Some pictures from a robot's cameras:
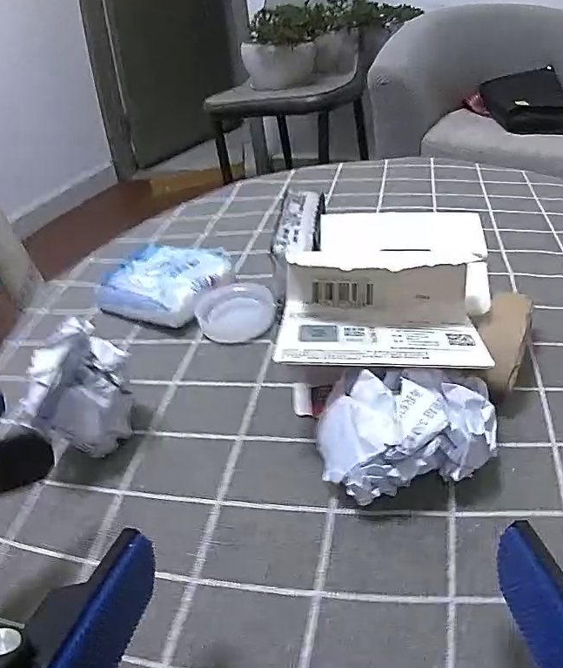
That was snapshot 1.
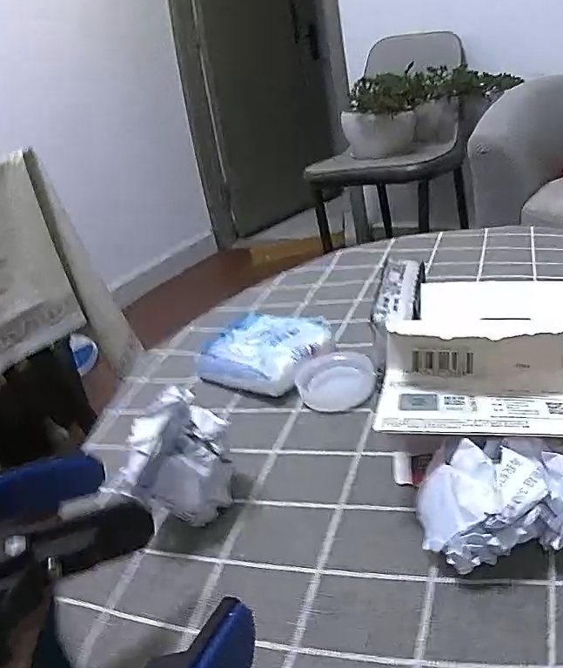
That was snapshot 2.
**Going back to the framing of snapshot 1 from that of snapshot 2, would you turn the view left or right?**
right

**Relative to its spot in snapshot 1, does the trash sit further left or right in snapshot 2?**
right

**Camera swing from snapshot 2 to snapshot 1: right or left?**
right

